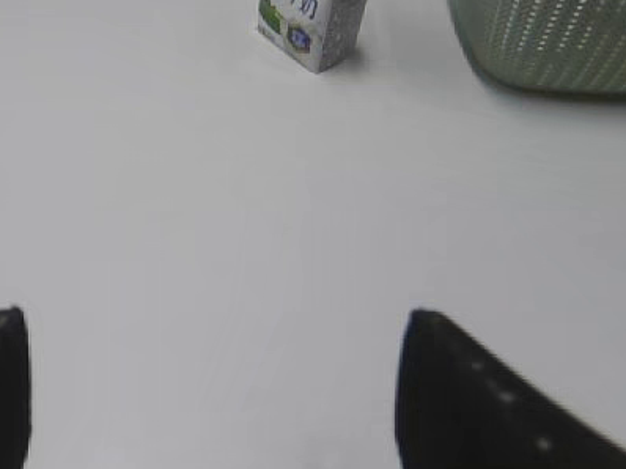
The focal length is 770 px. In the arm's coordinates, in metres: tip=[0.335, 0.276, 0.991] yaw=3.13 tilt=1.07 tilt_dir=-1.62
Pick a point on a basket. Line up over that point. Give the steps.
Basket: at (573, 29)
Where the gripper would land: below the image
Offset right in the image ≈ 0.231 m
Offset up in the image ≈ 0.312 m
Image right, in the arm's axes = (cos(yaw), sin(yaw)) = (cos(3.13), sin(3.13)) = (-1.000, 0.012)
Image up, in the arm's axes = (-sin(yaw), cos(yaw)) = (-0.012, -1.000)
Move = offset right × image right + offset up × image up = 0.231 × (-1.000, 0.012) + 0.312 × (-0.012, -1.000) = (-0.235, -0.309) m
Goal = tip + move = (0.335, 0.276) + (-0.235, -0.309) = (0.100, -0.033) m
Distance to move = √((-0.235)² + (-0.309)²) = 0.388 m
Lined up to begin with (within 0.02 m)? 0.388 ≥ 0.02, so no
